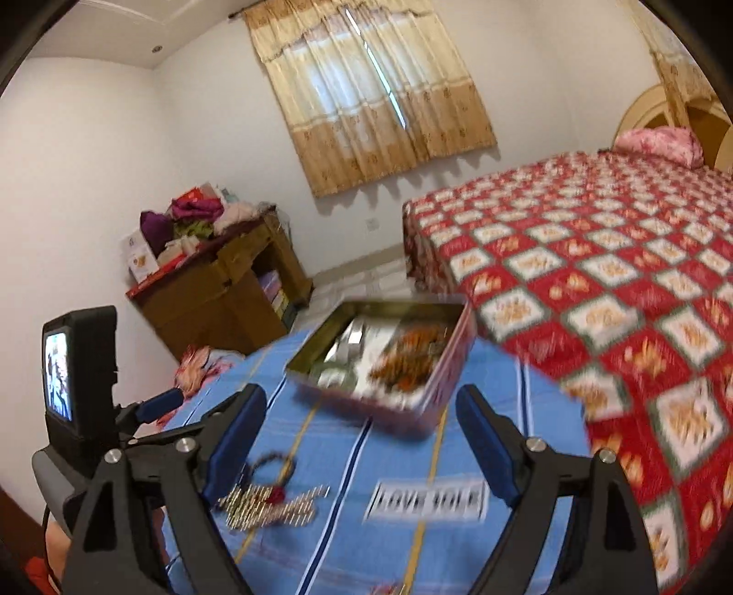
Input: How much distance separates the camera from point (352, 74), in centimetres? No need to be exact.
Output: 150cm.
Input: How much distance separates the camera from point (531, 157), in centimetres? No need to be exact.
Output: 175cm.
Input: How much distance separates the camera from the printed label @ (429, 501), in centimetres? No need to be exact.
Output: 18cm.
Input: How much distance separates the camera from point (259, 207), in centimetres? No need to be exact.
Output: 193cm.
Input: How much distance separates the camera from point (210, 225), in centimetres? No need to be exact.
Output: 141cm.
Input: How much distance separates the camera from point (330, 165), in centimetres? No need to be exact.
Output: 187cm.
